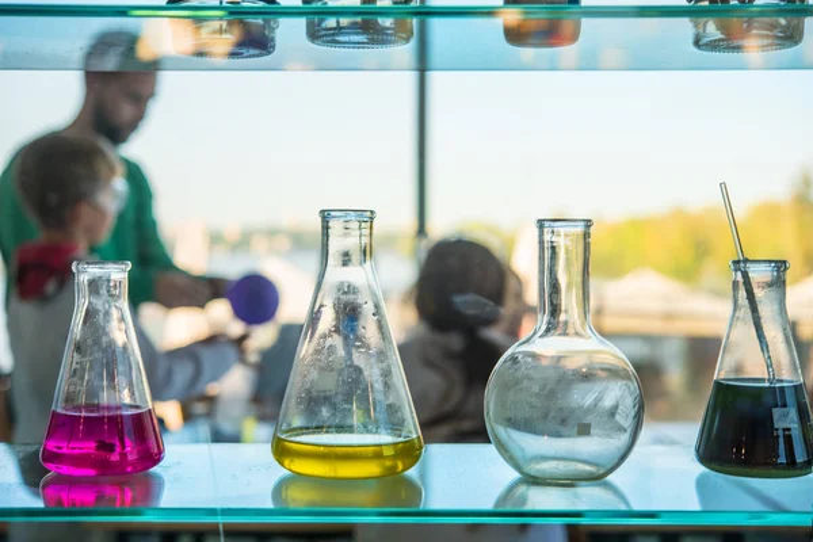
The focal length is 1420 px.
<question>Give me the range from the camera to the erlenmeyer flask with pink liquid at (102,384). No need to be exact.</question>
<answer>about 97 centimeters</answer>
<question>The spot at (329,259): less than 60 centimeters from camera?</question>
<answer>nope</answer>
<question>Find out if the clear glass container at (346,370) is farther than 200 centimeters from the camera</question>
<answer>nope</answer>
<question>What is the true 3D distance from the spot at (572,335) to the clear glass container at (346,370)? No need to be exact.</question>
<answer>about 16 centimeters</answer>
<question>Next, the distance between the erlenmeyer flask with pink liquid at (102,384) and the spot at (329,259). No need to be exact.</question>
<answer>about 18 centimeters</answer>
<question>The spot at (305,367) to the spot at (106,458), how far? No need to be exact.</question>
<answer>about 15 centimeters</answer>
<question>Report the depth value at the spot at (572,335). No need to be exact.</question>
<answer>about 97 centimeters</answer>
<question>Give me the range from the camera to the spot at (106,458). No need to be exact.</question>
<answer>about 94 centimeters</answer>
